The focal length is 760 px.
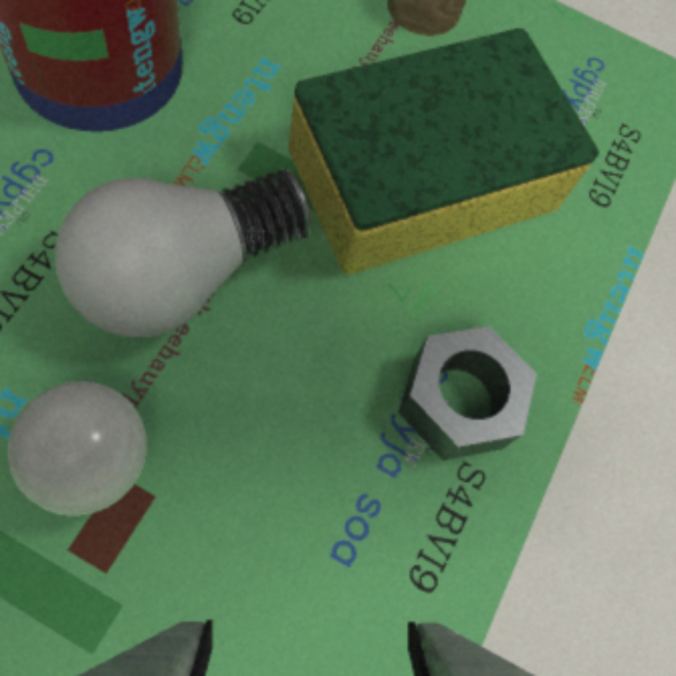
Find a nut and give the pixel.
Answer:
(487, 368)

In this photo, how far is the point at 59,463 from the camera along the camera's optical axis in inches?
8.15

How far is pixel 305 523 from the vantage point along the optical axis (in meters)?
0.247

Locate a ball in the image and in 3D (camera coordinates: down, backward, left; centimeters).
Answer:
(77, 448), at (3.1, -20.8, 7.2)

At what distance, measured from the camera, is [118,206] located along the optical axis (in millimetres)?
223

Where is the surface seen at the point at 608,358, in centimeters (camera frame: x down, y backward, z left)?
(0.8, -28.5, -10.1)

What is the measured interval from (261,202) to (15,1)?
9.9 centimetres

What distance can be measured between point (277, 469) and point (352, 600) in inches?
1.88

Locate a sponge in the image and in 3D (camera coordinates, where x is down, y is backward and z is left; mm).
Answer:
(434, 148), at (-66, -261, -33)

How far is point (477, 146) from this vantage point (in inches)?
10.37

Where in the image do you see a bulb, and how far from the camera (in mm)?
(168, 247), 224 mm

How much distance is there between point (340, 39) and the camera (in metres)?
0.325

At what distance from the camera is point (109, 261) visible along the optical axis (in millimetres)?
220

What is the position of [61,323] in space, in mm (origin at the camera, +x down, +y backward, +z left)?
(-5, -261, 97)

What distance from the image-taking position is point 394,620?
0.239m

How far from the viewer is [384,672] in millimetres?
233
